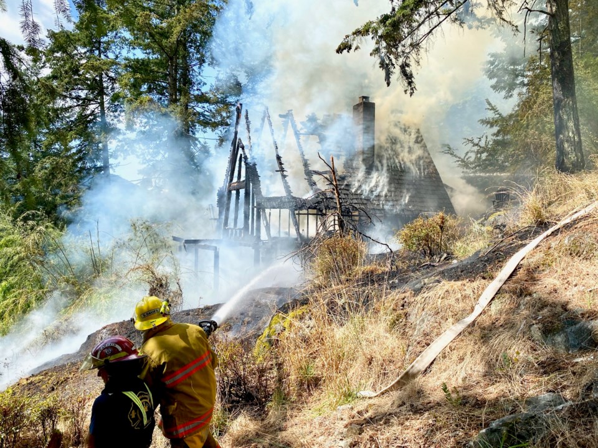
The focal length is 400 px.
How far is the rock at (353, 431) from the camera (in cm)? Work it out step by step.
Edge pixels: (345, 431), (363, 431)
Actual span ≈ 15.1 cm
Span in the image = 363 - 345 = 18 px
Distance = focal length × actual span / span in the image = 400 × 15.1 / 18 = 335.6 cm
